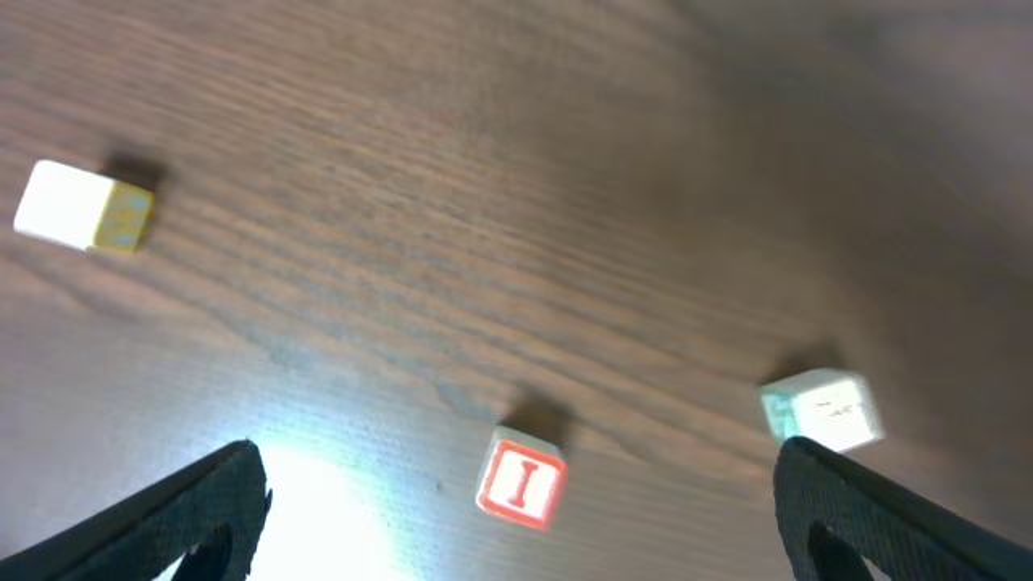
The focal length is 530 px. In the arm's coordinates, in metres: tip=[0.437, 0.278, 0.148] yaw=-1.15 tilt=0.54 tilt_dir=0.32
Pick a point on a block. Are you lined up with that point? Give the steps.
Block: pixel (84, 210)
Going straight down, the gripper lands at: (493, 396)
Offset right in the picture: about -0.171 m
Offset up in the picture: about 0.079 m
Picture right, in the arm's axes = (cos(yaw), sin(yaw)) = (cos(-1.15), sin(-1.15)) = (0.408, -0.913)
Picture up, in the arm's axes = (-sin(yaw), cos(yaw)) = (0.913, 0.408)
Move = offset right * picture right + offset up * picture up = -0.171 * (0.408, -0.913) + 0.079 * (0.913, 0.408) = (0.002, 0.188) m
New position = tip + move = (0.437, 0.278) + (0.002, 0.188) = (0.439, 0.466) m
Distance to move = sqrt(0.002^2 + 0.188^2) = 0.188 m
Lined up (within 0.02 m)? 0.188 >= 0.02, so no
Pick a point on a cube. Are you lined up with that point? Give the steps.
Cube: pixel (819, 405)
Going straight down, the gripper lands at: (493, 396)
Offset right in the picture: about 0.144 m
Offset up in the picture: about -0.002 m
Picture right, in the arm's axes = (cos(yaw), sin(yaw)) = (cos(-1.15), sin(-1.15)) = (0.408, -0.913)
Picture up, in the arm's axes = (-sin(yaw), cos(yaw)) = (0.913, 0.408)
Move = offset right * picture right + offset up * picture up = 0.144 * (0.408, -0.913) + (-0.002) * (0.913, 0.408) = (0.057, -0.132) m
New position = tip + move = (0.437, 0.278) + (0.057, -0.132) = (0.494, 0.146) m
Distance to move = sqrt(0.057^2 + (-0.132)^2) = 0.144 m
Lined up (within 0.02 m)? 0.144 >= 0.02, so no
